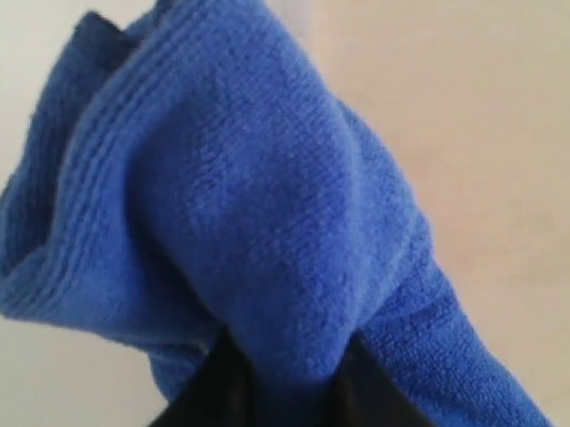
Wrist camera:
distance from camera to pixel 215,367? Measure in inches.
3.7 inches

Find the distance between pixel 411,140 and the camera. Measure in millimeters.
167 millimeters

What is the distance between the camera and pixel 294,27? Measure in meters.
0.156 meters

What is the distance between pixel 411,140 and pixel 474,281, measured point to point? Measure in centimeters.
5.4 centimeters

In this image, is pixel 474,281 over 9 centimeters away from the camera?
yep

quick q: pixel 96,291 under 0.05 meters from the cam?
nope

